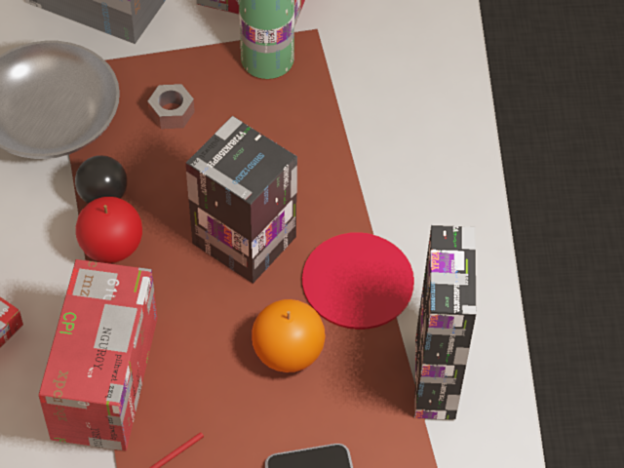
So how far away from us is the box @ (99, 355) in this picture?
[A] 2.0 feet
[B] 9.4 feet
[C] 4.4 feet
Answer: [C] 4.4 feet
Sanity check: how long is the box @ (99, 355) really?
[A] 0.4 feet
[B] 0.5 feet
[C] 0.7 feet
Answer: [B] 0.5 feet
